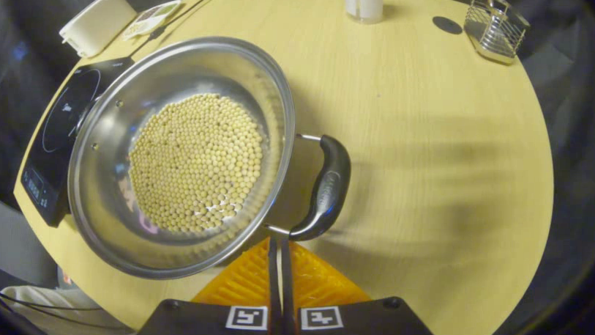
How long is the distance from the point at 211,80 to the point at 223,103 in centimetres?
3.7

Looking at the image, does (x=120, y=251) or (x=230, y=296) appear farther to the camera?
(x=120, y=251)

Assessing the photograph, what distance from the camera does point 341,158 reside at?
0.503 ft

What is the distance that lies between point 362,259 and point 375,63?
25.9cm

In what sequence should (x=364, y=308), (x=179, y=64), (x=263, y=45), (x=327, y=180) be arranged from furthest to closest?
(x=263, y=45) → (x=179, y=64) → (x=327, y=180) → (x=364, y=308)

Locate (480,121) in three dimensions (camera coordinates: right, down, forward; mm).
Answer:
(225, -55, 218)

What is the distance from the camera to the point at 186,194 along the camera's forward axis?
230 millimetres

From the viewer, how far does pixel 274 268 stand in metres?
0.109

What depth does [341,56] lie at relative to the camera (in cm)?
28.0

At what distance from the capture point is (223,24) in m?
0.353

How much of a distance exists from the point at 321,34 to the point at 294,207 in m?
0.282

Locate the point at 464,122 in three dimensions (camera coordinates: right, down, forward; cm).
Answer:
(19.8, -5.4, 22.2)

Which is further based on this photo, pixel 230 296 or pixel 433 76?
pixel 433 76

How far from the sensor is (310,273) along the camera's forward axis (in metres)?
0.108

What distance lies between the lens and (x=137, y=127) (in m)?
0.255

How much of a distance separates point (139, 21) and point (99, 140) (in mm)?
477

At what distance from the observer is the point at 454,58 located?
0.825ft

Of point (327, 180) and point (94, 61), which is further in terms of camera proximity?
point (94, 61)

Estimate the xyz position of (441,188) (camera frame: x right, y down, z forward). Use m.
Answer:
(0.145, 0.027, 0.204)

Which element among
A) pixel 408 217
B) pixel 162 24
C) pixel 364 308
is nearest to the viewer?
pixel 364 308

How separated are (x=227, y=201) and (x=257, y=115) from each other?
105 millimetres

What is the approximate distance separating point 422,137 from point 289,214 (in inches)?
6.48

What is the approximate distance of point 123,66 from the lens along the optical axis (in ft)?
0.926
